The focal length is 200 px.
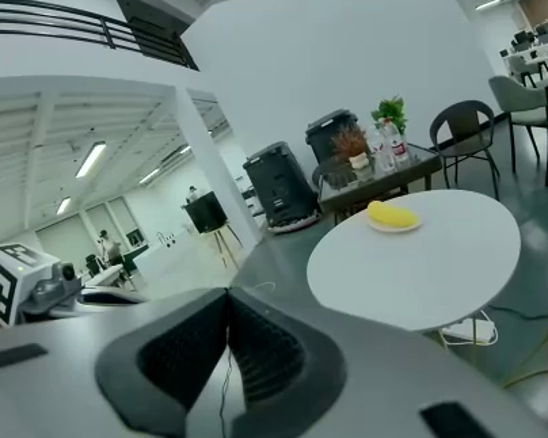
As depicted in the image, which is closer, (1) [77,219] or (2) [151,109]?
(2) [151,109]

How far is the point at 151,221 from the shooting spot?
530.8 centimetres

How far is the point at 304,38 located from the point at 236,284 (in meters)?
3.176

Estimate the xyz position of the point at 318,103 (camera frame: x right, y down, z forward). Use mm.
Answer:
(632, -1494, 2477)

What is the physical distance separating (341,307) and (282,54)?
3.088m

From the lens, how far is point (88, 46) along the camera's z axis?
104.2 centimetres

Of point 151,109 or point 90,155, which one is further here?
point 151,109

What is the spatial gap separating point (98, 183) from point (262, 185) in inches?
182.67

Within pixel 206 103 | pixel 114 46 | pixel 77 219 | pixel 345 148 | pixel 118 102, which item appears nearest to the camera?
pixel 345 148

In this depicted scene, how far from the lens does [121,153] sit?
3.296 m

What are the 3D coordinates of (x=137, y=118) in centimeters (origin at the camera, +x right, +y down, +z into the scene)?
(-222.4, -164.8, 264.8)

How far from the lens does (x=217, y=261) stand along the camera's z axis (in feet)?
10.671

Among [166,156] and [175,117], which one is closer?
[175,117]

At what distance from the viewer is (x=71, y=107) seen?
141.4 centimetres

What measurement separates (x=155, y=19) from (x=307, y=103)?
407.5cm

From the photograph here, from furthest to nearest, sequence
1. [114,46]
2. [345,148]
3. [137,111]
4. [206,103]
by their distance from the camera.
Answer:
[206,103] → [137,111] → [114,46] → [345,148]

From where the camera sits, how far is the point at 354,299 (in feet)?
1.278

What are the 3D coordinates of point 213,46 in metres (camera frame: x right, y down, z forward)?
(-0.868, -2.777, 2.519)

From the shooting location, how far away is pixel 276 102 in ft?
8.664

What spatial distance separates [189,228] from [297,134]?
3.658 m

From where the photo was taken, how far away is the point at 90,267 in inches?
145.49

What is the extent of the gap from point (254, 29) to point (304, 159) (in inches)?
82.55

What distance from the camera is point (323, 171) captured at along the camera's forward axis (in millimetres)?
1816
